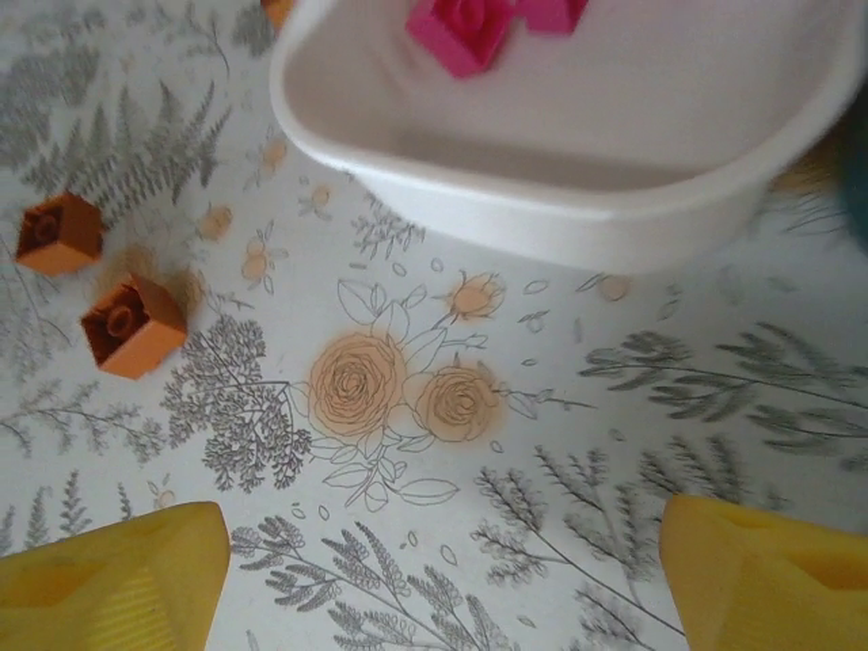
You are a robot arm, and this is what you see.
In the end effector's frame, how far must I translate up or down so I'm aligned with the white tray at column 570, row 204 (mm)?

46 mm up.

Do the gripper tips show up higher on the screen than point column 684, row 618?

Yes.

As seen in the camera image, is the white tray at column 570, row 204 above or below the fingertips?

Above.

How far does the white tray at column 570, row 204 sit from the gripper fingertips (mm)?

About 74 mm.

